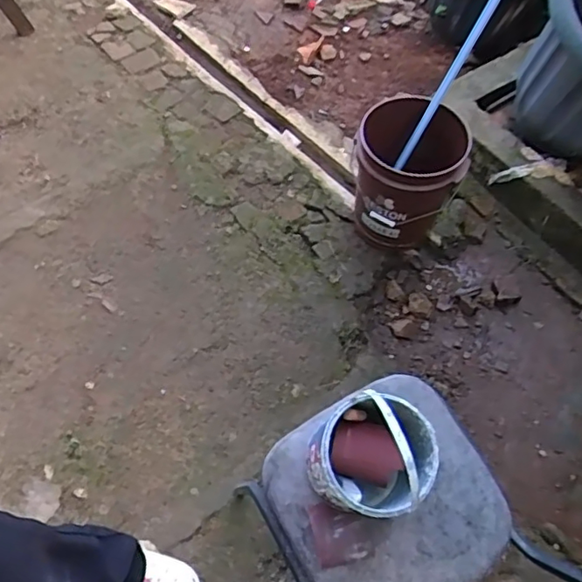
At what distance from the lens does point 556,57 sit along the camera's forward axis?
167.4 cm

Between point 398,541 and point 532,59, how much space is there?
5.319ft

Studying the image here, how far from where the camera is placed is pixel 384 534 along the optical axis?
1016mm

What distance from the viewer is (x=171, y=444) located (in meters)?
1.487

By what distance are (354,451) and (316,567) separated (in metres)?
0.237

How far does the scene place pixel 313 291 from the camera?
5.610 ft

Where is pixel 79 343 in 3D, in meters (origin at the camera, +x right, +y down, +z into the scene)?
(-0.613, 0.153, 1.631)

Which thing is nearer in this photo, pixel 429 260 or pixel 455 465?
pixel 455 465

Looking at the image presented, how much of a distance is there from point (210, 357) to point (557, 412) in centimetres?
98.5

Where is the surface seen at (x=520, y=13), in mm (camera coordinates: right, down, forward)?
(911, -1102, 2241)

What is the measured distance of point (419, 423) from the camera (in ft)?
3.002

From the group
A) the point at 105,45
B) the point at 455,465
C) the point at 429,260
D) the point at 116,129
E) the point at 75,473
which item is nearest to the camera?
the point at 455,465

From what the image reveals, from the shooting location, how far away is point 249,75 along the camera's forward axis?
215.3cm

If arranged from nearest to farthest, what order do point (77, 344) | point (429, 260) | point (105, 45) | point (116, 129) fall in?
point (77, 344) → point (429, 260) → point (116, 129) → point (105, 45)

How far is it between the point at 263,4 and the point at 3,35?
1050 millimetres

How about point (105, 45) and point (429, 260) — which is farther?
point (105, 45)

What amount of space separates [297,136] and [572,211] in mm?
943

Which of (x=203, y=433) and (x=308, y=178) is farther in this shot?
(x=308, y=178)

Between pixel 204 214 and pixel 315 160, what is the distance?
0.447 m

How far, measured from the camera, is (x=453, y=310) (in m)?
1.722

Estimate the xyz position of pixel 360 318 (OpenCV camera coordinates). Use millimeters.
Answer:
(203, 80, 1649)

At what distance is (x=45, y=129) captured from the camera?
2008 mm

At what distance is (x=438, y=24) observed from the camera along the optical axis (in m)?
2.280
